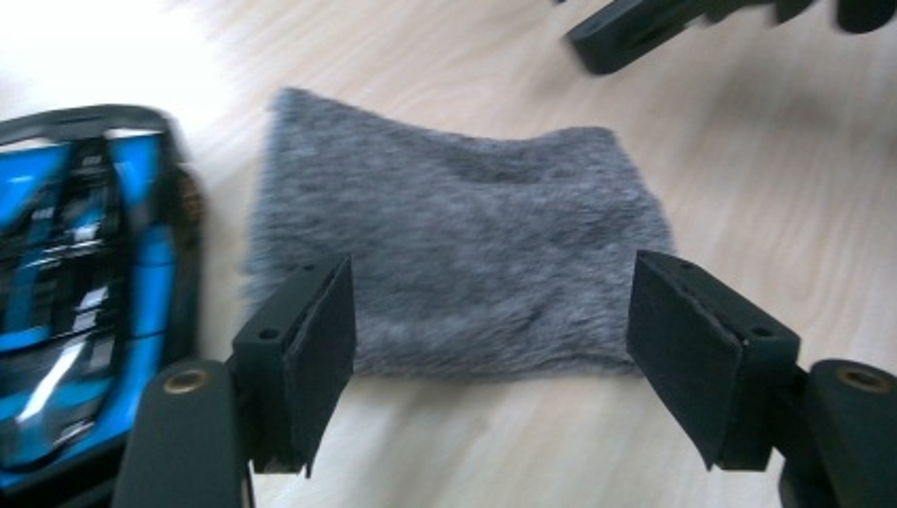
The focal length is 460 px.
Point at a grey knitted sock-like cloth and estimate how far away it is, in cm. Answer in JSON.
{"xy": [489, 229], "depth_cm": 17.0}
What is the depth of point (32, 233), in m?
0.141
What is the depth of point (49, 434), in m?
0.121
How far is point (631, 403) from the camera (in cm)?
15.6
